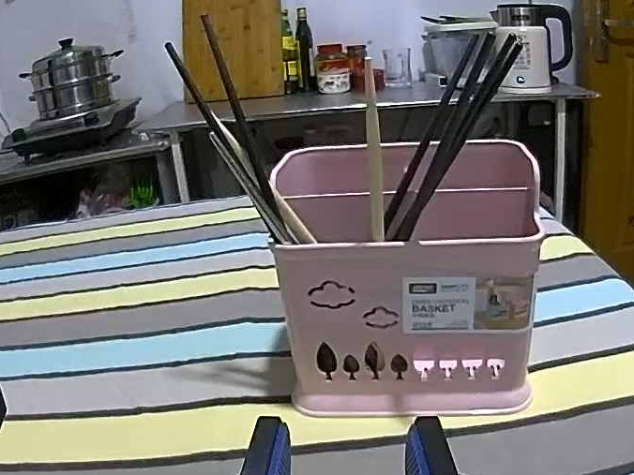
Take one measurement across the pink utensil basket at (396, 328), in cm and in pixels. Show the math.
Real span ~ 13.5 cm
Edges: (279, 282), (534, 276)
Apparent span = sqrt((534 - 279)**2 + (282 - 276)**2) = 255 px
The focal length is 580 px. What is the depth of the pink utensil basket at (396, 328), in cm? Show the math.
Distance = focal length * real span / apparent span = 580 * 13.5 / 255 = 30.7 cm
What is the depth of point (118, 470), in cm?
30.6
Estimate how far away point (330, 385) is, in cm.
33.6
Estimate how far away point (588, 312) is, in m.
0.41
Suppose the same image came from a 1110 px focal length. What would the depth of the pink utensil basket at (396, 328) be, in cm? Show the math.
Distance = focal length * real span / apparent span = 1110 * 13.5 / 255 = 58.8 cm
